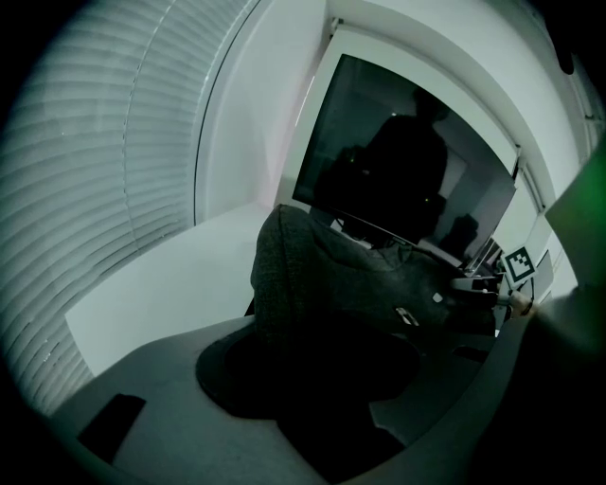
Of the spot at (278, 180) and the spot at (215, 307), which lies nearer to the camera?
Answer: spot at (215, 307)
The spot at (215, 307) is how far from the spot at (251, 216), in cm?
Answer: 33.9
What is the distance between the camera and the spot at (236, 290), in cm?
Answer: 22.4
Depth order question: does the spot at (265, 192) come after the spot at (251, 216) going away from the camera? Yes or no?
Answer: Yes.
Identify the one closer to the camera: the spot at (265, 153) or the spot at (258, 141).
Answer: spot at (258, 141)
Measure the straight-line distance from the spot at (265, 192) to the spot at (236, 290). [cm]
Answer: 53.0
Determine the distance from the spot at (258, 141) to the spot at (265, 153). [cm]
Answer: 7.8
